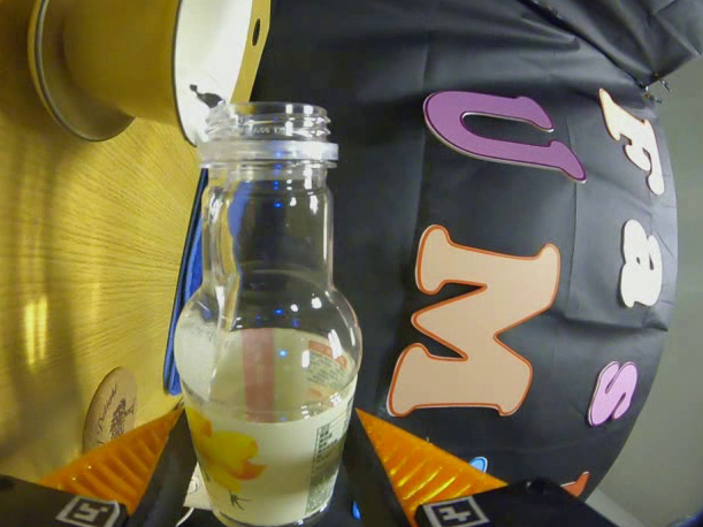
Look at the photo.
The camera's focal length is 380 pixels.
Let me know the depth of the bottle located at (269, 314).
around 0.093m
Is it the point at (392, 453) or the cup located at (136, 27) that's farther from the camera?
the point at (392, 453)
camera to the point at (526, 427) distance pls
around 0.631m
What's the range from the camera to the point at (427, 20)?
around 0.651m
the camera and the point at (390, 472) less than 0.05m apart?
no
